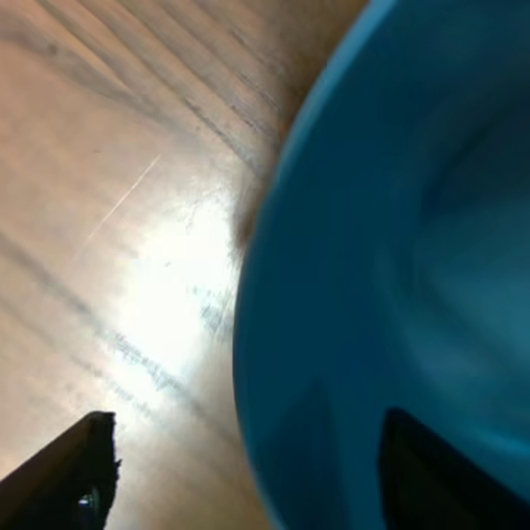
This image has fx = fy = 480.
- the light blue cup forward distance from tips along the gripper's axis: 0.04 m
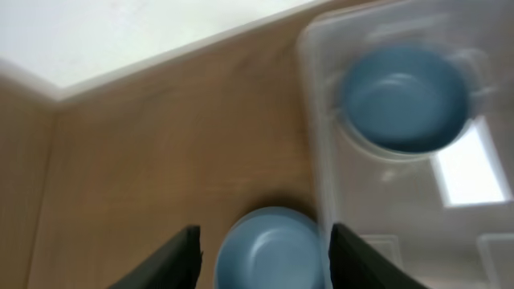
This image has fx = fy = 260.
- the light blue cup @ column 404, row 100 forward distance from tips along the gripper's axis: 0.30 m
